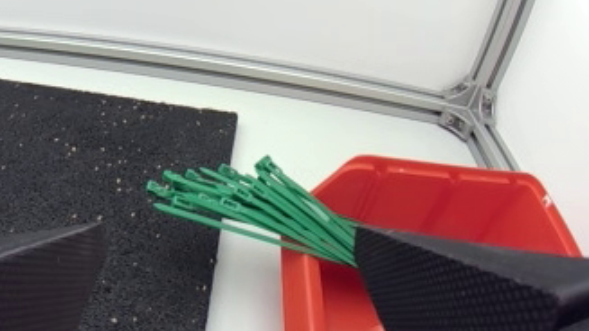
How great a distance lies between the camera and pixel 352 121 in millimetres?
581

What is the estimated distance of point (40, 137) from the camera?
1.298 feet

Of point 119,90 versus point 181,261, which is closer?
point 181,261

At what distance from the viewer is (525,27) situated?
51.8 cm

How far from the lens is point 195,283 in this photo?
12.70 inches

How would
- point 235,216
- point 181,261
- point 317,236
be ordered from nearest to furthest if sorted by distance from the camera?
point 235,216
point 317,236
point 181,261

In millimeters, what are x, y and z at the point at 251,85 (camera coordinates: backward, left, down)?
(-580, 61, -115)

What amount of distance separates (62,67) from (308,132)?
37.7 cm

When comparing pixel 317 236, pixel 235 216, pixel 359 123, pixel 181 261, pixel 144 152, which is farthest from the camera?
pixel 359 123

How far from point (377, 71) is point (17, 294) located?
615 mm

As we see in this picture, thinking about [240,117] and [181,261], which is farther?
[240,117]

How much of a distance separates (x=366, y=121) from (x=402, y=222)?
0.260 m

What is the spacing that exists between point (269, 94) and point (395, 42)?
208 millimetres

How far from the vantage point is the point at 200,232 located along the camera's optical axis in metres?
0.362

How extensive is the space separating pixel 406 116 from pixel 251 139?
0.263m

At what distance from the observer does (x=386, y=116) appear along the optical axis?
2.011 ft

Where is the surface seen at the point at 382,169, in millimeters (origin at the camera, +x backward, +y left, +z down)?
(-317, -69, 4)

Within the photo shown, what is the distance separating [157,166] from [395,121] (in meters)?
0.362

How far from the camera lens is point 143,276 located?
31.3cm

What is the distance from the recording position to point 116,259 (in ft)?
1.039

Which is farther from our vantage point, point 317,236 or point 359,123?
point 359,123

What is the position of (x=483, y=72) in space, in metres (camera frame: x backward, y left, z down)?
(-0.583, -0.300, -0.137)

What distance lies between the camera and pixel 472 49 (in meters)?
0.596
